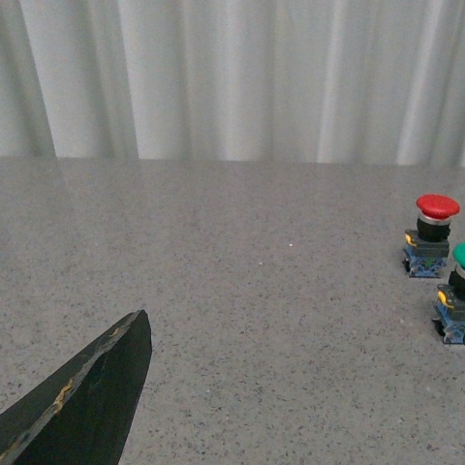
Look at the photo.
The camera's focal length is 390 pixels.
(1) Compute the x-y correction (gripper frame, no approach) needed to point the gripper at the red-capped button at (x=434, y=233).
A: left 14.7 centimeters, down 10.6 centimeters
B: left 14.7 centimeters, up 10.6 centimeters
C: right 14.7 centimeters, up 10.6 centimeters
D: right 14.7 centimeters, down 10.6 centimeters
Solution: D
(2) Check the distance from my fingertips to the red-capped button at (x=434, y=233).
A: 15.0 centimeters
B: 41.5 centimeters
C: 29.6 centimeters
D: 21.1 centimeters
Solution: C
